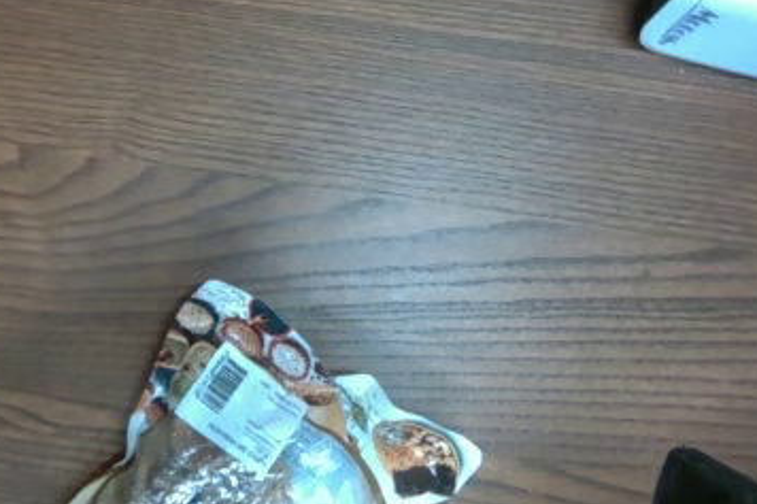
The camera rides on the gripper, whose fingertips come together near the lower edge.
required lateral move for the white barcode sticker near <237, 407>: left
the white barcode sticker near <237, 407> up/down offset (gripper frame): down: 128 mm
